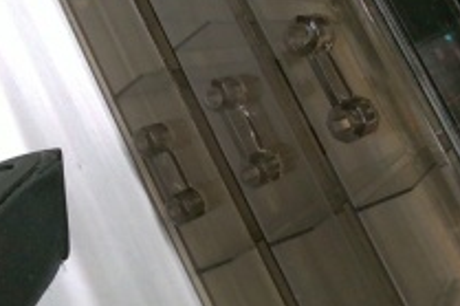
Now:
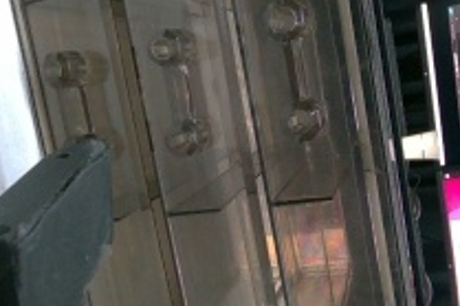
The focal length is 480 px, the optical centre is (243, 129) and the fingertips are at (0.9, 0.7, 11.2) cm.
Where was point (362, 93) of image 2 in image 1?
[401, 80]
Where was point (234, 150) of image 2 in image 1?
[311, 169]
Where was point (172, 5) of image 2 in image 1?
[220, 58]
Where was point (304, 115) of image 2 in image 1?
[350, 116]
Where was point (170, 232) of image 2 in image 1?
[278, 262]
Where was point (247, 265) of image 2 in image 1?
[369, 280]
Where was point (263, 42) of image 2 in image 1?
[298, 63]
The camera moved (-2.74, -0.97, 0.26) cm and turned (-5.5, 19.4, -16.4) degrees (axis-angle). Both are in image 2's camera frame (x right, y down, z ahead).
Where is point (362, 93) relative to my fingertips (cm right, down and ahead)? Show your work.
Same point in image 1: (401, 80)
Lens distortion: small
Without the rotation = (401, 80) rotated by (5.5, -19.4, 16.4) degrees = (249, 59)
Shift in x = 249 - 362 = -113 px
Pixels from centre = 249 - 243 = 6 px
Depth = (focal length × move right - pixels from centre × move ahead) / shift = (480 × (-2.74) - 6 × 0.26) / (-113) = (-1315.2 - 1.56) / (-113) = -1316.76 / (-113) = 11.7 cm
Right of the camera = (x - centre x) × depth / focal length = (362 - 243) × 11.7 / 480 = 2.9 cm
Down from the camera = (y - centre y) × depth / focal length = (93 - 129) × 11.7 / 480 = -0.9 cm
Offset = (right, down, depth) - fingertips = (2.9, -0.9, 11.7) - (0.9, 0.7, 11.2) = (2.0, -1.6, 0.5) cm
Is that point where the fingertips would close? maybe
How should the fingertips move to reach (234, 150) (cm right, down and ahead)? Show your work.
Same point in image 1: (311, 169)
Lens distortion: small
Without the rotation = (311, 169) rotated by (5.5, -19.4, 16.4) degrees = (141, 117)
Shift in x = 141 - 234 = -93 px
Pixels from centre = 141 - 243 = -102 px
Depth = (focal length × move right - pixels from centre × move ahead) / shift = (480 × (-2.74) - (-102) × 0.26) / (-93) = (-1315.2 - (-26.52)) / (-93) = -1288.68 / (-93) = 13.9 cm
Right of the camera = (x - centre x) × depth / focal length = (234 - 243) × 13.9 / 480 = -0.3 cm
Down from the camera = (y - centre y) × depth / focal length = (150 - 129) × 13.9 / 480 = 0.6 cm
Offset = (right, down, depth) - fingertips = (-0.3, 0.6, 13.9) - (0.9, 0.7, 11.2) = (-1.2, -0.1, 2.7) cm
Is that point where the fingertips would close? no
